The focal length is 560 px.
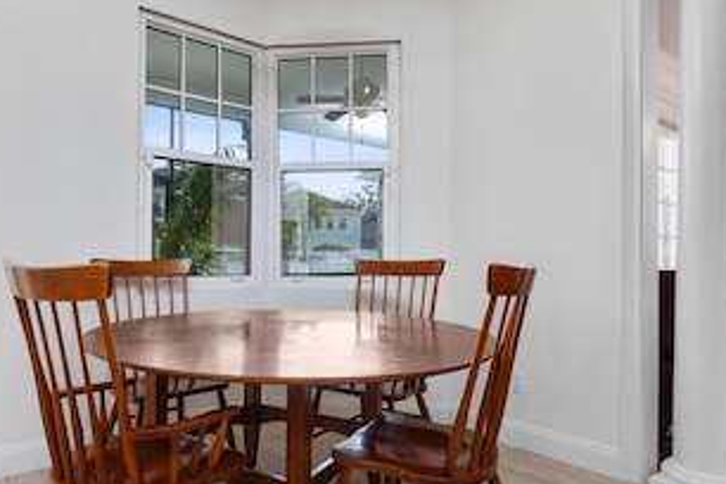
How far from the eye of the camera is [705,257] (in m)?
2.45

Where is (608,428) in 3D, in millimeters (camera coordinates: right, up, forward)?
(1114, -875, 2728)

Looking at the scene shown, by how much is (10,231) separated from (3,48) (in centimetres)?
84

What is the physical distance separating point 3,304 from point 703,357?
305cm

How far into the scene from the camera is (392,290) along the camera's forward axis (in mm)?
3456

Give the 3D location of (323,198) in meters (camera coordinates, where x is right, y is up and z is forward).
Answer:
(-0.29, 0.28, 3.64)

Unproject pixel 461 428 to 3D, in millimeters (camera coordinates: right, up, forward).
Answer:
(250, -507, 1536)

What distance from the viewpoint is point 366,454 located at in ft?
5.34

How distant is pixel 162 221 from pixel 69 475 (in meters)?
1.98

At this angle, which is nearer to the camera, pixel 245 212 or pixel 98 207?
pixel 98 207

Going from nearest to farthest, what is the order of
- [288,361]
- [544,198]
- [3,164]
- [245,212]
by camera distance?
1. [288,361]
2. [3,164]
3. [544,198]
4. [245,212]

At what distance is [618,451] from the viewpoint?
2684 mm

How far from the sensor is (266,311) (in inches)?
98.6

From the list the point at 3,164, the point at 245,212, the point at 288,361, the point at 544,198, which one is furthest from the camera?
the point at 245,212

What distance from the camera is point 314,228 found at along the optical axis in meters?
3.64

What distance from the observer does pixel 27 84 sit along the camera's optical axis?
97.4 inches

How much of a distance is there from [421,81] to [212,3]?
1.34 meters

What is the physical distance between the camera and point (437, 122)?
3452 mm

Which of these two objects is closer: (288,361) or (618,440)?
(288,361)

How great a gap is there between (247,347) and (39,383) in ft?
1.95

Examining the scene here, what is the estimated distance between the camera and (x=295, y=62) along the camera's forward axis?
144 inches

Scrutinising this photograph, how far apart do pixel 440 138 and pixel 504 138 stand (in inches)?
16.7
